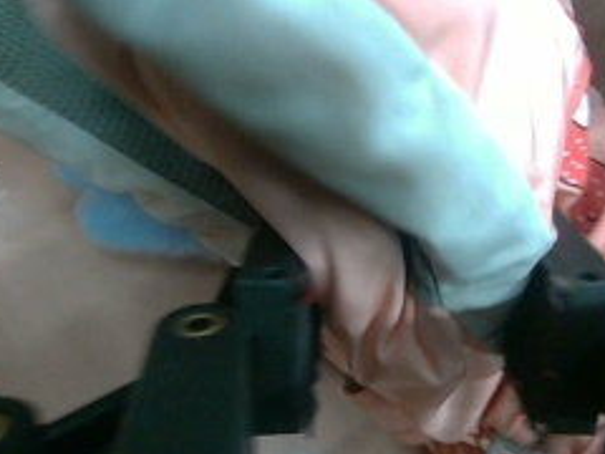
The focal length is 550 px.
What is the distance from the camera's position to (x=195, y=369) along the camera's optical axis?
0.215 feet

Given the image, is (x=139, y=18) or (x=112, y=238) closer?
(x=139, y=18)

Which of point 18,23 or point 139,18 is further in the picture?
point 18,23

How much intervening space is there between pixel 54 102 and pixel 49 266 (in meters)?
0.077

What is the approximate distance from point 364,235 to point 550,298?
28 mm

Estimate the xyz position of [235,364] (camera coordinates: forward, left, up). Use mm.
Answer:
(66, 8, -16)

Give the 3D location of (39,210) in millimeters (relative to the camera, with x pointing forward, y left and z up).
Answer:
(155, 71, 4)

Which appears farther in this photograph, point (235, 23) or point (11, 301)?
point (11, 301)

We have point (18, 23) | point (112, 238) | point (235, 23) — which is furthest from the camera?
point (112, 238)

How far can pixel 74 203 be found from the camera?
15.8 centimetres

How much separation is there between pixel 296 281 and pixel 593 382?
46 mm

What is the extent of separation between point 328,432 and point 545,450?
0.078 meters

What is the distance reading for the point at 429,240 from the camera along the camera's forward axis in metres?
0.077

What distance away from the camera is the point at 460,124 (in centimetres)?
7.1

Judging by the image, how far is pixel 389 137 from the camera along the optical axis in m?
0.068

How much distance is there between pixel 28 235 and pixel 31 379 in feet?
0.122

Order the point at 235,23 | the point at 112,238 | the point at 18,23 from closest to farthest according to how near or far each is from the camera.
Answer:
the point at 235,23
the point at 18,23
the point at 112,238

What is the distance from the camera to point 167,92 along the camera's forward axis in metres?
0.083

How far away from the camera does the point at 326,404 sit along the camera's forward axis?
164 mm

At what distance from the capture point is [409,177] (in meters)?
0.071

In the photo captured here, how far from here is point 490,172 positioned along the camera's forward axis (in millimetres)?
74

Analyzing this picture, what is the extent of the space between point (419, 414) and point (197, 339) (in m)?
0.047

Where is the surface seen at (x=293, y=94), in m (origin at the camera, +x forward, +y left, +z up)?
(0.066, 0.001, 0.016)
